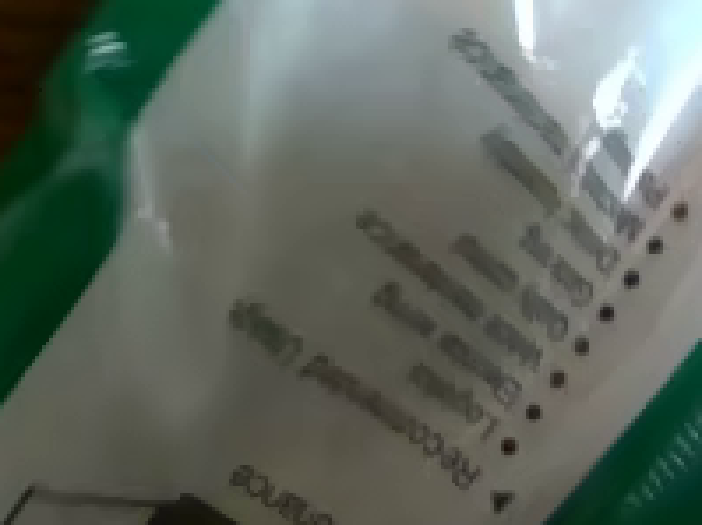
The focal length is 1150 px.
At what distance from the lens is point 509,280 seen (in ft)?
0.296

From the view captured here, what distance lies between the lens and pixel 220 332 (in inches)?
3.08

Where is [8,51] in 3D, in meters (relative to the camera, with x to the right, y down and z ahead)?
(-0.021, -0.013, 0.068)

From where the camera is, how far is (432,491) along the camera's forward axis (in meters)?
0.093

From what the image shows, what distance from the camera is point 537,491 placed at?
0.101m

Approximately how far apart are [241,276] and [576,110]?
29mm

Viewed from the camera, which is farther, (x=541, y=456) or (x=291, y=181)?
(x=541, y=456)

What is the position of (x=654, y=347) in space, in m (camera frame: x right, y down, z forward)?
(0.026, 0.007, 0.103)

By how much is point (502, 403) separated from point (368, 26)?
3.5cm

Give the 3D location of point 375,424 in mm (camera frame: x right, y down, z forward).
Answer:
(2, 12, 88)

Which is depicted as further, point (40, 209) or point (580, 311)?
point (580, 311)

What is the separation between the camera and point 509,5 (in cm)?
8.0

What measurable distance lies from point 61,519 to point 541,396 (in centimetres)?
4.1

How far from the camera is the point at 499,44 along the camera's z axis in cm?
8.1

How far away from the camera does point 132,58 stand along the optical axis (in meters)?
0.070

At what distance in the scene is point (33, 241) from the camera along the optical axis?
71mm

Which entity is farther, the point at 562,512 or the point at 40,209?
the point at 562,512

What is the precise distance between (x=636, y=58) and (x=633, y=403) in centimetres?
3.2

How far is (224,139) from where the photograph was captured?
74 millimetres
